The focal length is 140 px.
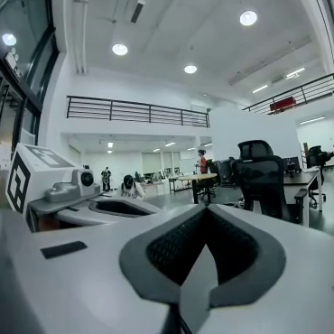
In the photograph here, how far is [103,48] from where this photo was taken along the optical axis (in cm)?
398.0

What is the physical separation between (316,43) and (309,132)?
443.3 centimetres

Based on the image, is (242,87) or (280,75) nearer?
(280,75)

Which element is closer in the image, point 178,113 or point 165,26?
point 165,26

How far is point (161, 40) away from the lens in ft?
13.55

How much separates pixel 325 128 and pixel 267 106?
2996 millimetres

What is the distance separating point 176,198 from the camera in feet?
15.38

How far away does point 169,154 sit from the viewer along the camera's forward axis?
962.2cm

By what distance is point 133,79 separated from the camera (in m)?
5.29

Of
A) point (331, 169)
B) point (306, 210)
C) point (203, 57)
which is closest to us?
point (306, 210)

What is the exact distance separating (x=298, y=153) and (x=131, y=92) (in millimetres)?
6626

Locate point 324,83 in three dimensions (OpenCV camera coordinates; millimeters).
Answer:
(5862, -3000, 2298)

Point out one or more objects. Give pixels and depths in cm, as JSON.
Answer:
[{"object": "railed balcony", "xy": [139, 110], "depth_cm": 537.0}]

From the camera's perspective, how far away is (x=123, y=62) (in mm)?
4832

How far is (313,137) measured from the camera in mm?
3624

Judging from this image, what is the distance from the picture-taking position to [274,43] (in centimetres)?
311.3

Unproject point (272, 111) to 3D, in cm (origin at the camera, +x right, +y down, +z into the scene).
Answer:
(474.7, -245.2, 465.6)

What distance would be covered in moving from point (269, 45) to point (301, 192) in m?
6.87
